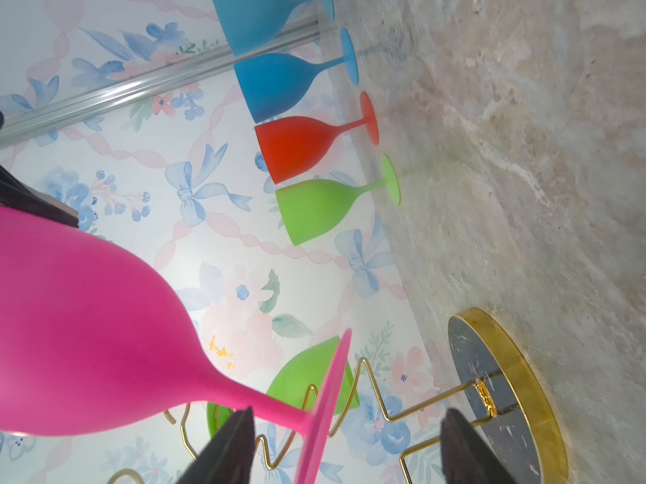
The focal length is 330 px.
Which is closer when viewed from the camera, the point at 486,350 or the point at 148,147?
the point at 486,350

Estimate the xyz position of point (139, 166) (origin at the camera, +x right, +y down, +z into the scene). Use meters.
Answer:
(-0.408, -0.160, 0.781)

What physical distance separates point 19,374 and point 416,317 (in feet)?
1.945

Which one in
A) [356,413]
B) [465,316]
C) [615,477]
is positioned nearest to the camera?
[615,477]

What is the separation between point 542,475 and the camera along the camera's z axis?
243 mm

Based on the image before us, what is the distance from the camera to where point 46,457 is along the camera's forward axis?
2.402 ft

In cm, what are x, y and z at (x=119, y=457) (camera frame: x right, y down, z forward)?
(-41.2, 41.3, 72.0)

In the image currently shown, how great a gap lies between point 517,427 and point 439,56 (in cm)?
28.1

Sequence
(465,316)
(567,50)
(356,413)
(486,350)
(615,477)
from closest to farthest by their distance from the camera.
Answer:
(567,50)
(615,477)
(486,350)
(465,316)
(356,413)

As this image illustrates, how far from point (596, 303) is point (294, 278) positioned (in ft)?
1.983

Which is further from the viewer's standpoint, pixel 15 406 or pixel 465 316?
pixel 465 316

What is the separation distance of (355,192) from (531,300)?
30.2 cm

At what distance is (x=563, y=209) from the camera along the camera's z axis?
0.529ft

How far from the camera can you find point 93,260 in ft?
0.475

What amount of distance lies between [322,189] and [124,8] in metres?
0.496

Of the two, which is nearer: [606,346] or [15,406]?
[15,406]

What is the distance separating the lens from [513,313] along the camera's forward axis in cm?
24.9

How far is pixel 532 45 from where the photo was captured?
5.83 inches

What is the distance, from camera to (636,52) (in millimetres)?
105

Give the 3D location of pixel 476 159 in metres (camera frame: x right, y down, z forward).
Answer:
(0.112, -0.055, 0.231)

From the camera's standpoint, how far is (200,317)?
0.737 metres

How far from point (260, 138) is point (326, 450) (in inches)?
22.82

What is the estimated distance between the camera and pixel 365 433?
2.222 feet
